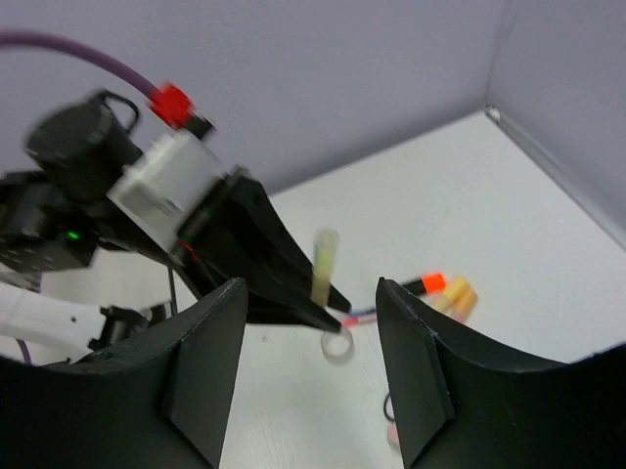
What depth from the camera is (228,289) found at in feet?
0.416

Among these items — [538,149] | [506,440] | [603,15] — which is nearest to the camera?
[506,440]

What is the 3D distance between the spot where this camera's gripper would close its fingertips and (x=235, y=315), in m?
0.034

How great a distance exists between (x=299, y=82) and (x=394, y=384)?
617 millimetres

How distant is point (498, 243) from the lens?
621 mm

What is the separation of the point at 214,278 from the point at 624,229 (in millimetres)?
653

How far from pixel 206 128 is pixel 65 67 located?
461 millimetres

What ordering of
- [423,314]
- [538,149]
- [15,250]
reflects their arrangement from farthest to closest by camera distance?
[538,149] → [15,250] → [423,314]

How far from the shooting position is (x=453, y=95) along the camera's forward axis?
777 millimetres

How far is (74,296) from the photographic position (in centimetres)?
74.4

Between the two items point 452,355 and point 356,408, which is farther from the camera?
point 356,408

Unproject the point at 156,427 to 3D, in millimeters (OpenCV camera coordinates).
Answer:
(-26, 34, 66)

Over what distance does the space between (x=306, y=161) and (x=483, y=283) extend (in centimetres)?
40.7

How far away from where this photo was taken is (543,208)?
63.8 cm

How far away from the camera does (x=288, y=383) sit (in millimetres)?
568

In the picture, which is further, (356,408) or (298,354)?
(298,354)

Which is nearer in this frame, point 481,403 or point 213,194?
point 481,403

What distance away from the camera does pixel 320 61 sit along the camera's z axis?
0.633 m

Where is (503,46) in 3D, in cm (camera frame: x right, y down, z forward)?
(35.6, -34.3, 70.0)

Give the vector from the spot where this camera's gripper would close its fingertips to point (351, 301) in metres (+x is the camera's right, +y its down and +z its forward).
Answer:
(0.067, 0.089, 0.471)

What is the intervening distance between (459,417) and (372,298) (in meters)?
0.563

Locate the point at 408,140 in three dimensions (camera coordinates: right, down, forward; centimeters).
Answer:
(21.1, -19.8, 82.2)

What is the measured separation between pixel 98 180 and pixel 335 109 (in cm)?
54.6

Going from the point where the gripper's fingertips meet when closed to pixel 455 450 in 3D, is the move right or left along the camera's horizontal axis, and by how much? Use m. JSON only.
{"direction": "right", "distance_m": 0.026}

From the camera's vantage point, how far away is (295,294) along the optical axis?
265mm

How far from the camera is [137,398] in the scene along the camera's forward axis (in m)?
0.058

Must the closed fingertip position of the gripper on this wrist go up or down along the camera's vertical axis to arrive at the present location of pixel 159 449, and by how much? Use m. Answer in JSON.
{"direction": "down", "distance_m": 0.018}
